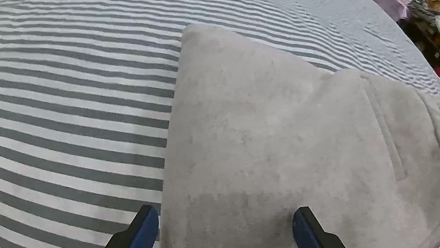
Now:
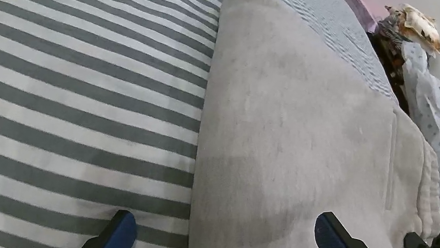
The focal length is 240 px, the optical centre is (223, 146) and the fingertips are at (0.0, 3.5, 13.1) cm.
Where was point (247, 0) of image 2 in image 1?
[199, 38]
